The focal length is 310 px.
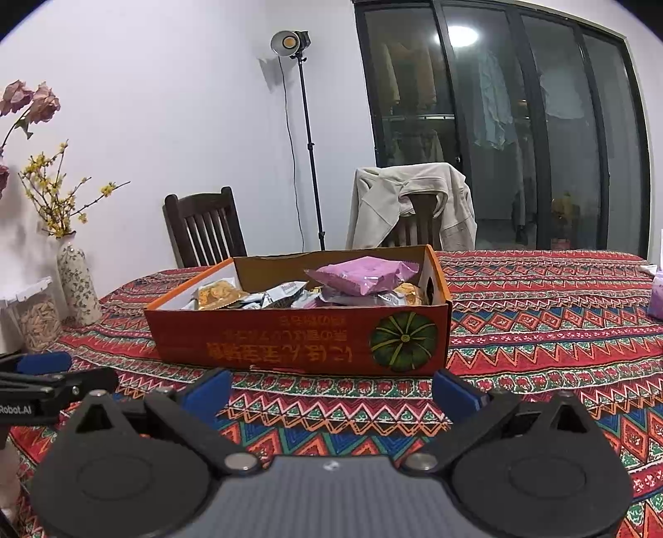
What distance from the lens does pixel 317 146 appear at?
5.627 ft

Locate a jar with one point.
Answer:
(35,315)

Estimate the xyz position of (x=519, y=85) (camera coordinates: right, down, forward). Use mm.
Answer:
(1337, -1533, 1498)

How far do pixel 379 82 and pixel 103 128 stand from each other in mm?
1784

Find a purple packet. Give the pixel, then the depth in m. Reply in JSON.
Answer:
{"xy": [363, 269], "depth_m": 0.290}

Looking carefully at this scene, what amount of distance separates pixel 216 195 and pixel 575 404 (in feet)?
4.17

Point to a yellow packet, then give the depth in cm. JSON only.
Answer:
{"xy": [216, 294], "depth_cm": 35.1}

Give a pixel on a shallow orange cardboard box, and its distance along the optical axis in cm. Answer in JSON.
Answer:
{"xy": [298, 339], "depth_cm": 27.2}

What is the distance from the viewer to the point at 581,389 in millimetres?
194

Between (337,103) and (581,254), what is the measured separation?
165.7cm

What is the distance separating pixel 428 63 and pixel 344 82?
63.2 centimetres

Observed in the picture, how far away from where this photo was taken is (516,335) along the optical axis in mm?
297

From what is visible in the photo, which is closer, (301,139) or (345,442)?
(345,442)

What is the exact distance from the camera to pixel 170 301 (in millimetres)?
353

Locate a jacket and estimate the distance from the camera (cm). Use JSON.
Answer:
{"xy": [406, 205], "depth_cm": 123.7}

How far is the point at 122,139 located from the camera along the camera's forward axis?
0.65 meters

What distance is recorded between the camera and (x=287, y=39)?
4.358ft

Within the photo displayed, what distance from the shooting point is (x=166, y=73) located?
761mm

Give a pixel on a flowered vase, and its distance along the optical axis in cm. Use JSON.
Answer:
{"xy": [79, 286], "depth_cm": 45.5}

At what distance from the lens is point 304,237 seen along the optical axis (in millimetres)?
1898

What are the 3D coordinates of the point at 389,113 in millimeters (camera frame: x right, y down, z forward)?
(388, -1270, 1804)

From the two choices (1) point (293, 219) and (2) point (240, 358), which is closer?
(2) point (240, 358)

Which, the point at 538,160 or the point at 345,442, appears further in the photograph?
the point at 538,160
